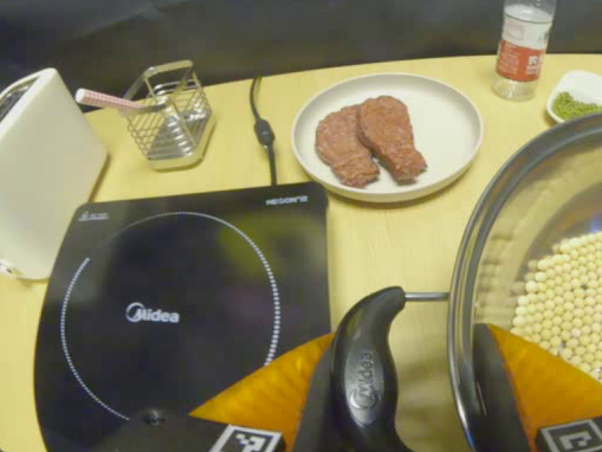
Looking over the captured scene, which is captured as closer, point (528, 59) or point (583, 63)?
point (528, 59)

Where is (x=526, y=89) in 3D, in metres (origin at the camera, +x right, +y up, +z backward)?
(0.289, 0.199, -0.397)

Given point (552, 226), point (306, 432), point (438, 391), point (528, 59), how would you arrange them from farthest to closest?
point (528, 59) > point (438, 391) > point (552, 226) > point (306, 432)

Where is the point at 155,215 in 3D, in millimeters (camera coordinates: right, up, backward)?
(-143, 6, -351)

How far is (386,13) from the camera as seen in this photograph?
473 millimetres

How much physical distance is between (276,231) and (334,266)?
68mm

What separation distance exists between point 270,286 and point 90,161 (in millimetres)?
356

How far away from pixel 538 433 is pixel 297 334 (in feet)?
0.654

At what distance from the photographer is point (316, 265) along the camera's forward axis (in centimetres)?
28.6

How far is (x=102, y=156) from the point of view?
1.603ft

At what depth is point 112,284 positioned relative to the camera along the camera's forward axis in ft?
1.008

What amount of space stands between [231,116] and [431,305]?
1.308 feet

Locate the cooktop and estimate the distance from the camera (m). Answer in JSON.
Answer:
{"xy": [180, 317], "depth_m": 0.277}

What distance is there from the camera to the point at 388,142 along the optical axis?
15.22 inches

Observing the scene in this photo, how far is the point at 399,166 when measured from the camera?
36.4cm

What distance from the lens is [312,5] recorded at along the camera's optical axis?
0.468m

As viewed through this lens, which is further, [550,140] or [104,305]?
[104,305]

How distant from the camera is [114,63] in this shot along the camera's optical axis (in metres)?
0.538
